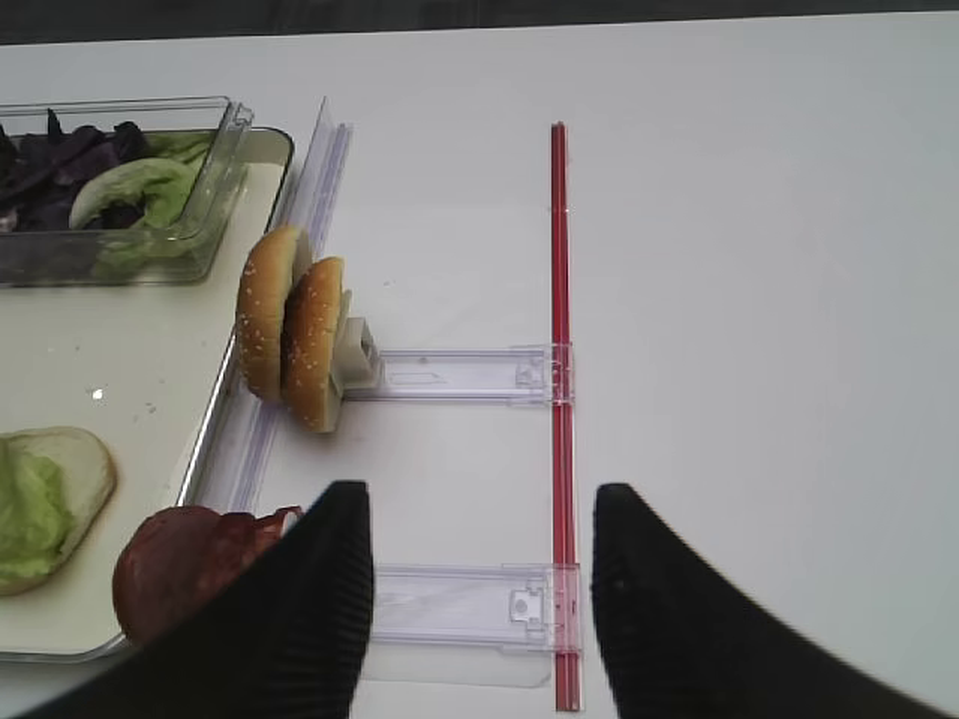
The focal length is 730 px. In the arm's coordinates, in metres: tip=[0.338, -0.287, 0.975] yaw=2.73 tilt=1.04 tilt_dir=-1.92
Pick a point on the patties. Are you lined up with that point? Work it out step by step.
Patties: pixel (186, 562)
Where the gripper would land if lowered straight down: below the image
Error right in the image ~ -0.136 m
Error up in the image ~ 0.065 m
Image right, in the arm's axes = (cos(yaw), sin(yaw)) = (cos(2.73), sin(2.73)) = (-0.916, 0.400)
Image up, in the arm's axes = (-sin(yaw), cos(yaw)) = (-0.400, -0.916)
Move = error right * image right + error up * image up = -0.136 * (-0.916, 0.400) + 0.065 * (-0.400, -0.916) = (0.099, -0.114) m
Target = tip + move = (0.338, -0.287) + (0.099, -0.114) = (0.437, -0.401) m
Distance to move = sqrt(0.099**2 + (-0.114)**2) = 0.151 m
Lined up (within 0.02 m)? 0.151 >= 0.02, so no
